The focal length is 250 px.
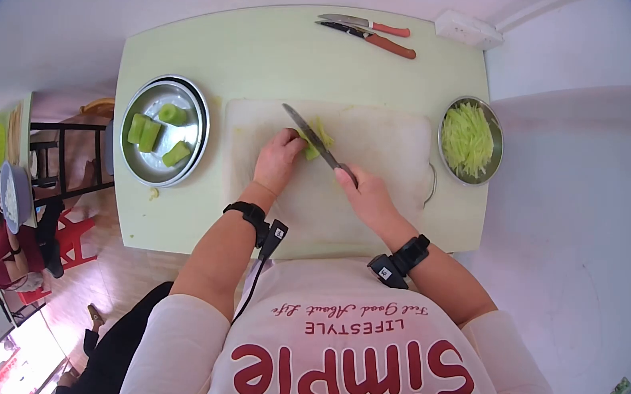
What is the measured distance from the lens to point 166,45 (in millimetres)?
426

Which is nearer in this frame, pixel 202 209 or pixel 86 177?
pixel 202 209

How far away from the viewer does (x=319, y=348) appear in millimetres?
190

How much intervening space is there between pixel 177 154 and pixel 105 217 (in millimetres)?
1250

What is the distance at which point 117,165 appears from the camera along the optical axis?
0.483 meters

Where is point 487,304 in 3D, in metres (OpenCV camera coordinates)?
(0.241, 0.150, 0.255)

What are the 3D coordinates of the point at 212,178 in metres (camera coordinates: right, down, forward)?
(-0.219, -0.039, 0.489)

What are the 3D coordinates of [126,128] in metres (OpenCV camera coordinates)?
(-0.443, -0.160, 0.432)

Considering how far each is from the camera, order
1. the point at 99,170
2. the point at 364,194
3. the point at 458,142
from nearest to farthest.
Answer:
the point at 364,194
the point at 458,142
the point at 99,170

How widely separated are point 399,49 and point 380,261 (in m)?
0.449

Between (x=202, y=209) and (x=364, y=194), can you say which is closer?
(x=364, y=194)

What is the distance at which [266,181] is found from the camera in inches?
16.79

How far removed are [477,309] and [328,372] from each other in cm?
22.9

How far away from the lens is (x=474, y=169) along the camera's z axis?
49.5 centimetres

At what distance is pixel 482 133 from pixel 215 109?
0.593m

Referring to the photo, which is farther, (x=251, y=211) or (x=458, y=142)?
(x=458, y=142)

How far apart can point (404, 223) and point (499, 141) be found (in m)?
0.386

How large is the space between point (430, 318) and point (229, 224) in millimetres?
293

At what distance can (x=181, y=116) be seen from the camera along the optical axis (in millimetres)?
444

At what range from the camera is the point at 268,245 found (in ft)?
1.279

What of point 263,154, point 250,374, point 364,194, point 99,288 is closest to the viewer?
point 250,374

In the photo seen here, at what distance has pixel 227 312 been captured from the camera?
25.7cm

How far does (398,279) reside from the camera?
1.115 ft
